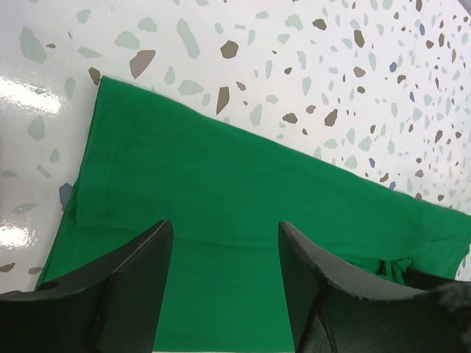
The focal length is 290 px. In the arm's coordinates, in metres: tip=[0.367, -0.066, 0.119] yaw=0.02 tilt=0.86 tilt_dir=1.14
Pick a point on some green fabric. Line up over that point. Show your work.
Green fabric: pixel (160, 161)
Spot straight below the gripper: (171, 197)
Offset right in the picture: about -0.008 m
Offset up in the picture: about 0.031 m
Picture right, in the arm's axes = (cos(yaw), sin(yaw)) = (cos(0.02), sin(0.02)) = (1.000, 0.020)
Picture up, in the arm's axes = (-sin(yaw), cos(yaw)) = (-0.020, 1.000)
Move = offset right * picture right + offset up * picture up = -0.008 * (1.000, 0.020) + 0.031 * (-0.020, 1.000) = (-0.009, 0.031) m
New position = tip + move = (0.367, -0.066) + (-0.009, 0.031) = (0.358, -0.035) m
Length of the move = sqrt((-0.009)^2 + 0.031^2) = 0.032 m
Lined up before moving (within 0.02 m)? 0.032 >= 0.02, so no
